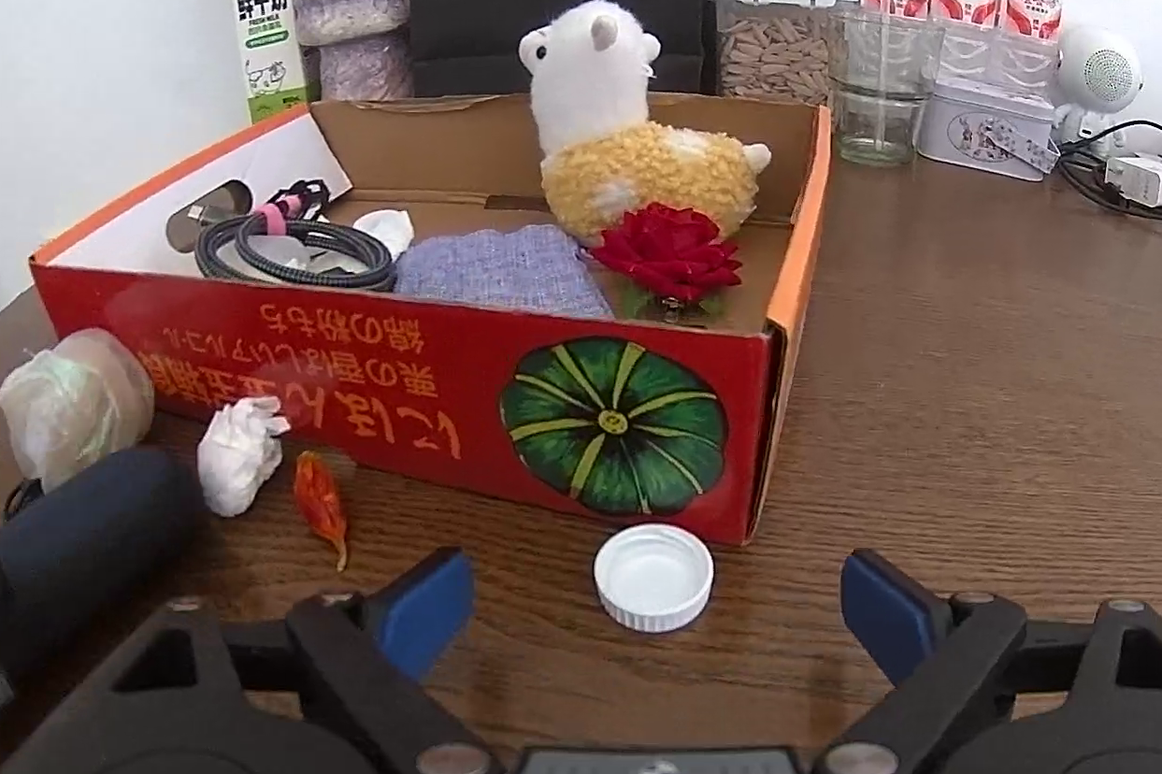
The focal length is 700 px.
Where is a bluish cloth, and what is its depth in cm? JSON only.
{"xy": [531, 269], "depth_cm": 30.8}
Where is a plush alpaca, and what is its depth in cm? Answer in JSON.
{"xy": [609, 159], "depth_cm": 31.1}
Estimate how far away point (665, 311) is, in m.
0.289
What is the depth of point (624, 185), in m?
0.315
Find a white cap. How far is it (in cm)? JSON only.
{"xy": [651, 573], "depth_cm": 17.5}
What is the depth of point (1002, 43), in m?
0.489
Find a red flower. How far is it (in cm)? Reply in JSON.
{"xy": [671, 252], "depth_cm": 28.2}
